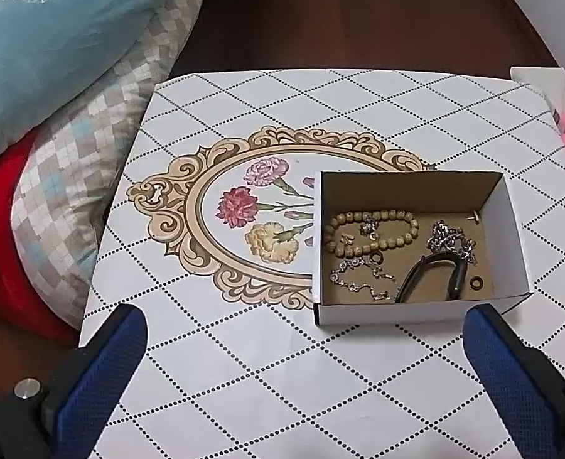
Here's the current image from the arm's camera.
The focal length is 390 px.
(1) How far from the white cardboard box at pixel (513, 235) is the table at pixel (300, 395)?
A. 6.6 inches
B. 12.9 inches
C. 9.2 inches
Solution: C.
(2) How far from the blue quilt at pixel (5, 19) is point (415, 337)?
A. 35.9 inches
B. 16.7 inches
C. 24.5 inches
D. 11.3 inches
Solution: C.
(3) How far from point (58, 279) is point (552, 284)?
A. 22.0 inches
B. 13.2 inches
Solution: A.
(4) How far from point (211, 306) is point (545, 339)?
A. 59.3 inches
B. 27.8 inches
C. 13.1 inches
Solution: C.
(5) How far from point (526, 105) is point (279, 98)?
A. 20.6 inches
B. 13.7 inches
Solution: B.
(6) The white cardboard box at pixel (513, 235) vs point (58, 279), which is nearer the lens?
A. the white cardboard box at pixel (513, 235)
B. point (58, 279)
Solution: A.
